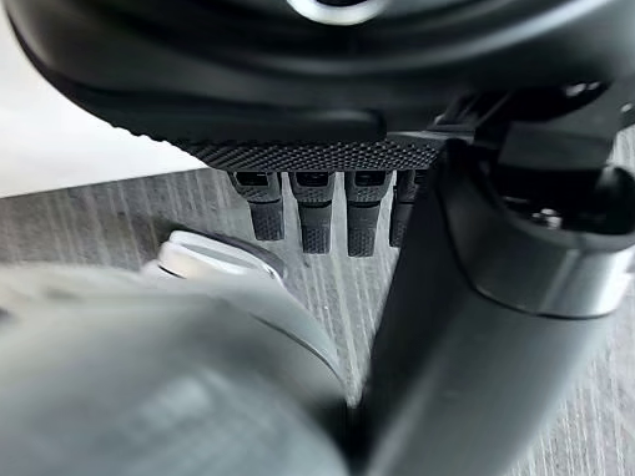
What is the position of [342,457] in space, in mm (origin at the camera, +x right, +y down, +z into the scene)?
(6, 55, 94)

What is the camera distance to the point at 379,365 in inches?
3.11

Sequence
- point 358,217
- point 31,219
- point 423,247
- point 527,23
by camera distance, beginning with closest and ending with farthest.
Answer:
point 527,23, point 423,247, point 358,217, point 31,219

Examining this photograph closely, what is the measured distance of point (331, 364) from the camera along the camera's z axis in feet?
0.440

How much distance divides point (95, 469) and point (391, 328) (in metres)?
0.059

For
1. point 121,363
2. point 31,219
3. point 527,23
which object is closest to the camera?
point 527,23

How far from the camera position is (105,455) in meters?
0.072

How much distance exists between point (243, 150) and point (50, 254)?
23.09 inches

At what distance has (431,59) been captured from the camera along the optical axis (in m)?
0.046

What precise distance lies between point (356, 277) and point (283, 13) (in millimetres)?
518

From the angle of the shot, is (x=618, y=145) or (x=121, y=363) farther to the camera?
(x=618, y=145)

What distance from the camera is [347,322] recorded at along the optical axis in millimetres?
558

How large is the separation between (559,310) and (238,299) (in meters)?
0.098

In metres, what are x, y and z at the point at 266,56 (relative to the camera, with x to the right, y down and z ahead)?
(-0.006, -0.023, 0.048)

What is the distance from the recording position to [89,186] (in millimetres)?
550

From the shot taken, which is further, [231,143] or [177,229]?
[177,229]

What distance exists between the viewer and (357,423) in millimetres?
93

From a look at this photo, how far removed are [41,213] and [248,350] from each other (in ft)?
1.864

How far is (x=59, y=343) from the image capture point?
0.297 ft

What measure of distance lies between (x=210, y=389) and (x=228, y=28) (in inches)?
3.02

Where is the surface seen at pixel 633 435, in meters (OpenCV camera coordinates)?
(0.564, 0.354, 0.629)

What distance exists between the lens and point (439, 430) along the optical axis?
74 mm

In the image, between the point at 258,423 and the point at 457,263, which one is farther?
the point at 258,423
